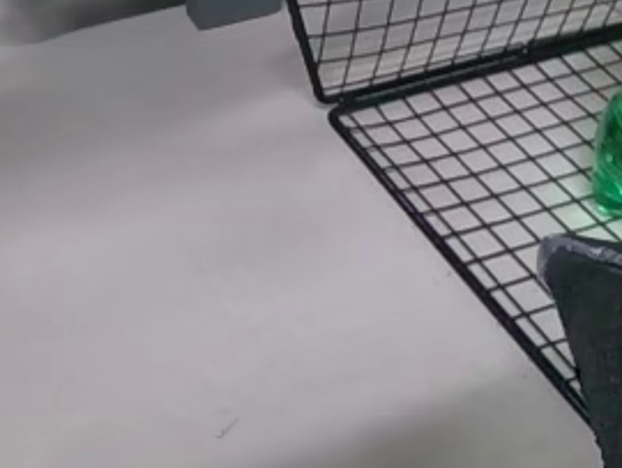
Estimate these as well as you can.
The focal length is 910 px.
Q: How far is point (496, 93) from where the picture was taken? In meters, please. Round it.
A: Around 0.37 meters.
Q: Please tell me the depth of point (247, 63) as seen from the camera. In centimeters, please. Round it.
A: Close to 37 centimeters.
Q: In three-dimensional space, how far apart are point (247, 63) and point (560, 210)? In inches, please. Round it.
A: Best guess: 5 inches.
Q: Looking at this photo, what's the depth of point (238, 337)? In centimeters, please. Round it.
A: Approximately 26 centimeters.
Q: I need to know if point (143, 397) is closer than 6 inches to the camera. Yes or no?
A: No
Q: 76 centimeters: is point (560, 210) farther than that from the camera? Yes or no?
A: No
